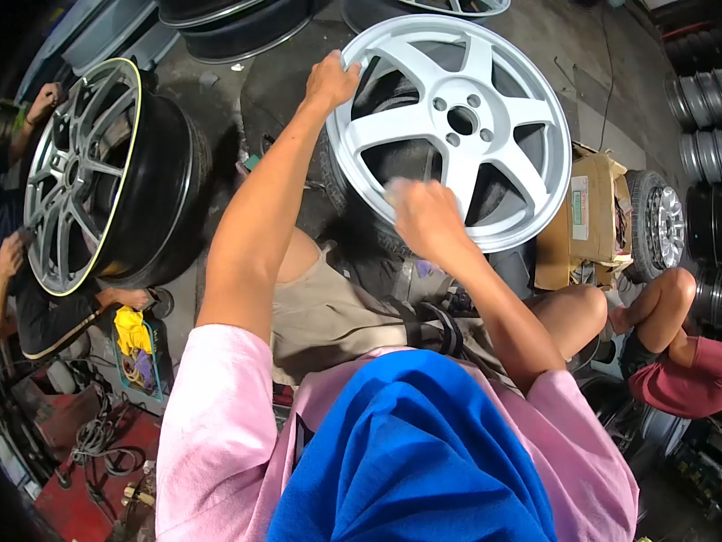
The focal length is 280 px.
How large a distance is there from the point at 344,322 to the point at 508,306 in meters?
0.230

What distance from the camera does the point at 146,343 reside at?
685mm

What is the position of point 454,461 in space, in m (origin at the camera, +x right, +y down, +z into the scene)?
(0.057, 0.121, 0.138)

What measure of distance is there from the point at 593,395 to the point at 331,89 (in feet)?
4.650

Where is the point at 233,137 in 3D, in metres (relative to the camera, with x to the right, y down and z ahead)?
(-0.386, -0.395, 0.692)

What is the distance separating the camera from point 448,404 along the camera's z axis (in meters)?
0.236

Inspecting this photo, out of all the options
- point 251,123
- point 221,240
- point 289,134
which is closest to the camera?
point 221,240

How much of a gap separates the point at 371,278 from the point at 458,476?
0.641 metres

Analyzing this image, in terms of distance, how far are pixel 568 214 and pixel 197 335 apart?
89.2 cm

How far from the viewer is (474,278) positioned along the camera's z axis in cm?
29.0

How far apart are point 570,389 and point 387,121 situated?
0.441m

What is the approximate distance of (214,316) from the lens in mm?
197

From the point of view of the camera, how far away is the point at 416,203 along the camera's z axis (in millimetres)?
303

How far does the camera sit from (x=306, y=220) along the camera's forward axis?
0.733 metres

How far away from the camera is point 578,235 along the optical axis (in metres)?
0.596

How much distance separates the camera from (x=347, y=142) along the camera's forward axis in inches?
14.99

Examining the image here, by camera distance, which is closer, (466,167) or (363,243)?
(466,167)

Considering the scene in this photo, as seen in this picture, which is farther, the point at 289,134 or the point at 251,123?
the point at 251,123

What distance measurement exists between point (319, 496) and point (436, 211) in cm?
29.1

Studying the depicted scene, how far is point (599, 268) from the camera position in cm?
73.0

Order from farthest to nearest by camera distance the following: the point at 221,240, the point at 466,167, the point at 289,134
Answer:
the point at 466,167
the point at 289,134
the point at 221,240

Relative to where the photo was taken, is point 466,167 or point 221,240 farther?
point 466,167

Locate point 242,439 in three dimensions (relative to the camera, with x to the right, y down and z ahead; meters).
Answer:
(-0.082, 0.111, 0.149)
